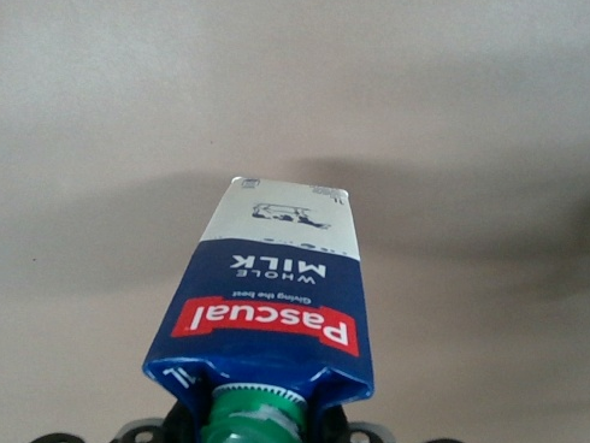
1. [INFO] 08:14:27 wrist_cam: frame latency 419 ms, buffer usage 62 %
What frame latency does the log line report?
The log line reports a frame latency of 419 ms.
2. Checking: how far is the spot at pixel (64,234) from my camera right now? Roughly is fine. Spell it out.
Forty-two centimetres
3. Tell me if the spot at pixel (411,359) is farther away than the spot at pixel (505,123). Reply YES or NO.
YES
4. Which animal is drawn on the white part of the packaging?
A cow is drawn on the white part.
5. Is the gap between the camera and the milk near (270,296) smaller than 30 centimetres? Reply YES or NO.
YES
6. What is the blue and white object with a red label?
A carton of milk
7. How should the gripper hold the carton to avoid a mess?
Grip it firmly but gently, without squeezing hard enough to crush it or force out its contents.
